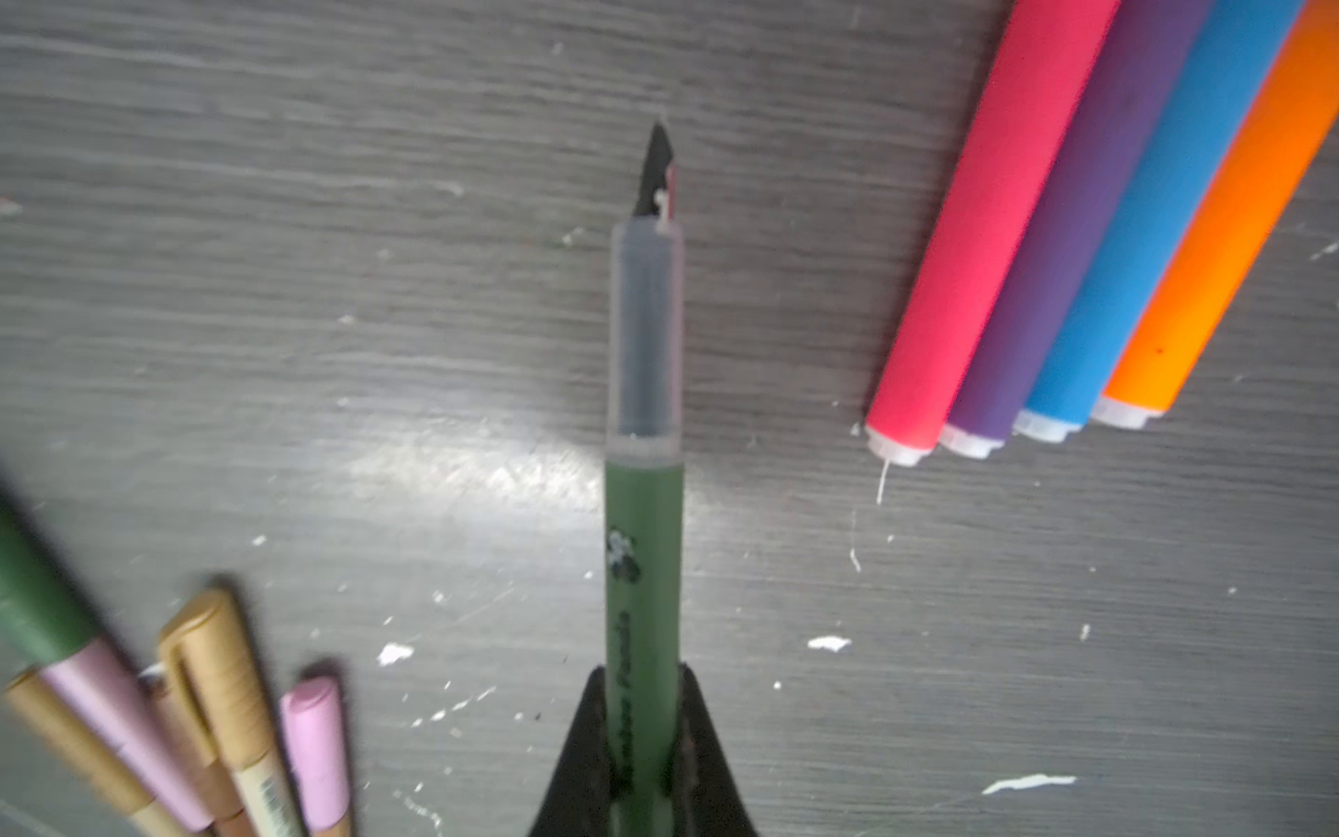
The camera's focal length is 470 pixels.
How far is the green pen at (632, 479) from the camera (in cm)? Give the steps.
Actual size ≈ 1.1 cm
Edges: (605, 479), (682, 480)
Apparent size = √((682 - 605)² + (480 - 479)²) = 77 px
Depth = focal length · actual size / apparent size = 470 · 1.1 / 77 = 6.7 cm
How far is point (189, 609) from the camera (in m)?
0.128
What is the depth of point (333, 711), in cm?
14.3
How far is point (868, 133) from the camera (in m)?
0.095
